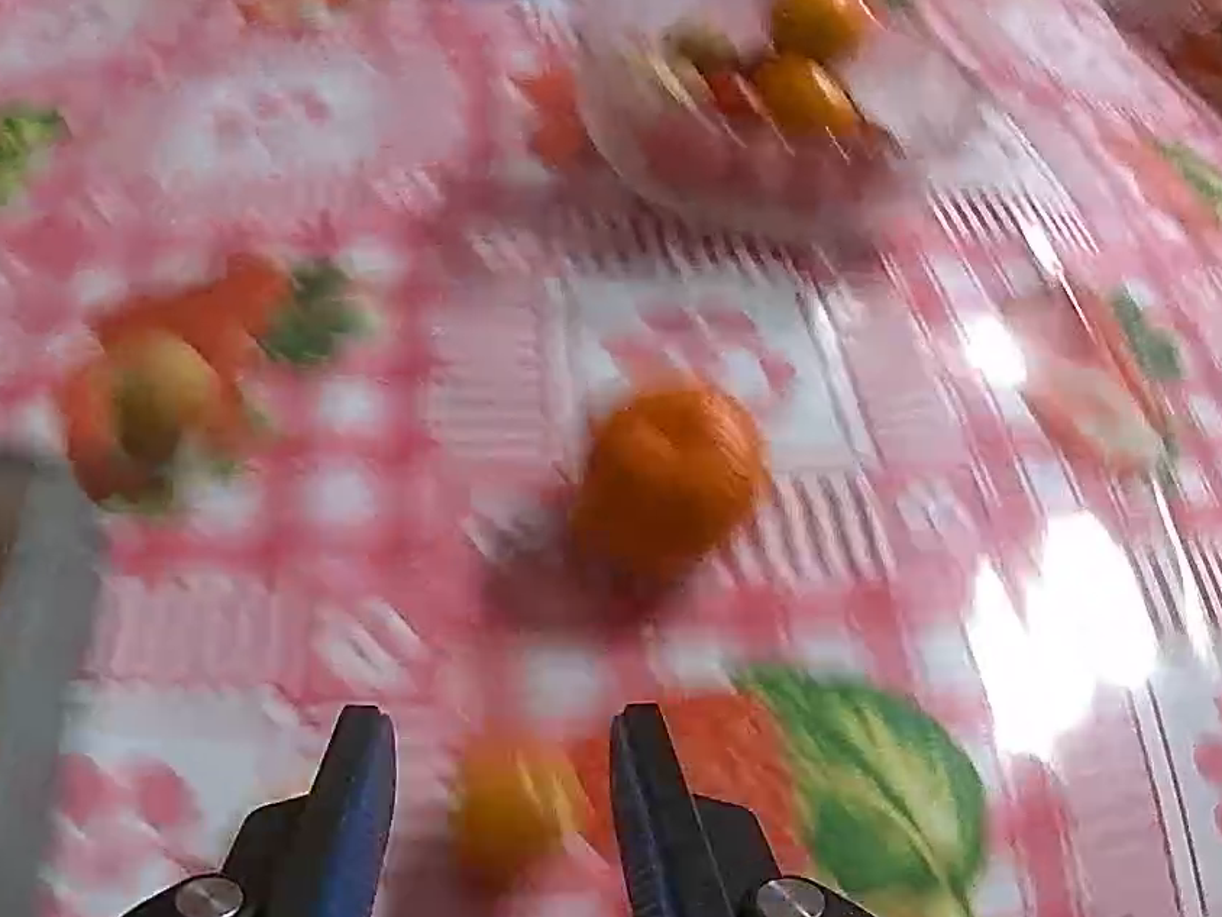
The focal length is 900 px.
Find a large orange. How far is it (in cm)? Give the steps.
Pixel: (669, 475)
Endpoints: (619, 569), (718, 390)
Span in pixels = √((718 - 619)² + (569 - 390)²) = 205 px
True span ≈ 4.1 cm
Distance = focal length × true span / span in pixels = 900 × 4.1 / 205 = 18.0 cm
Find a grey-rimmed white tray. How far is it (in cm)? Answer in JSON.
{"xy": [32, 656], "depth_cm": 14.7}
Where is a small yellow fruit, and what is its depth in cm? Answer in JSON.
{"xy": [513, 804], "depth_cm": 14.1}
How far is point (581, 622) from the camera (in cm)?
18.0
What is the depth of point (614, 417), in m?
0.172
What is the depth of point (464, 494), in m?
0.197
